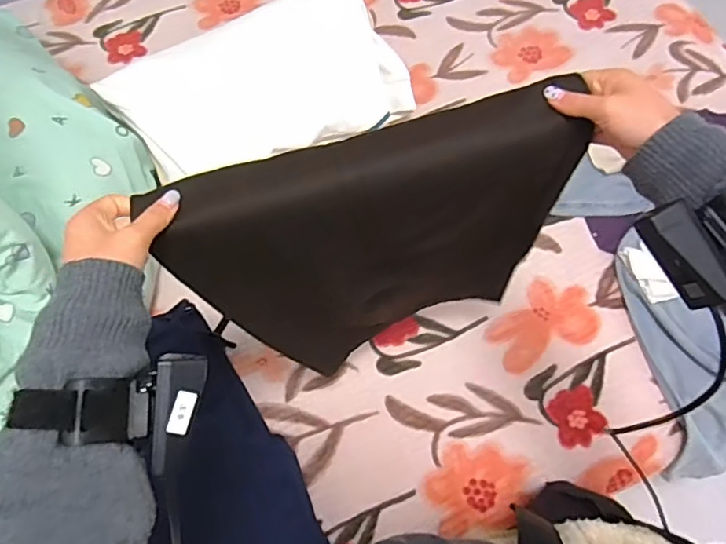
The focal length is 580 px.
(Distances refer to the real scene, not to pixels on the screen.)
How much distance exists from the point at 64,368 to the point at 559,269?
90.9cm

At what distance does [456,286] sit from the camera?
30.75 inches

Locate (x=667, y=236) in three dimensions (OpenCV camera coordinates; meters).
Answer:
(0.194, -0.024, 0.368)

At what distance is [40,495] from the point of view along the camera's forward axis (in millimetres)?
307

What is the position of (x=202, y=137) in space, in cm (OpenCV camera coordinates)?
(-29.6, -25.0, 104.4)

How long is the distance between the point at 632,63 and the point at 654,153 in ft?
3.235

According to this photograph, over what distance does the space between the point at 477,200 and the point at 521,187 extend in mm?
42

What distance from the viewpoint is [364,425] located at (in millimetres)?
999

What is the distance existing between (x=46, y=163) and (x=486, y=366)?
2.632ft

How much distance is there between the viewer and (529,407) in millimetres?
995

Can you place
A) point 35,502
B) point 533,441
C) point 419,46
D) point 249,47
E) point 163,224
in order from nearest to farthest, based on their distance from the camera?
point 35,502 → point 163,224 → point 533,441 → point 249,47 → point 419,46

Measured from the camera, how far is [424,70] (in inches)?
48.13

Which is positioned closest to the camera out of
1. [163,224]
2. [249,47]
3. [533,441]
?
[163,224]

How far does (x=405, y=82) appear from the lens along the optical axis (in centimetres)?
107.0

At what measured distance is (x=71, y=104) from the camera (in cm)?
94.7

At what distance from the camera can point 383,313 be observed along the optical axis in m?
0.766

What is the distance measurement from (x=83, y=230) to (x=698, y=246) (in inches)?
15.54

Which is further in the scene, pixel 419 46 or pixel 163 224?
pixel 419 46

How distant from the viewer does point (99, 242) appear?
37.0 centimetres

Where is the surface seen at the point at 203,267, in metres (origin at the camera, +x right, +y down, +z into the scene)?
(-0.130, -0.006, 0.480)

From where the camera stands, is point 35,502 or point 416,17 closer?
point 35,502

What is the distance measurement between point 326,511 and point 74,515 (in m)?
0.698
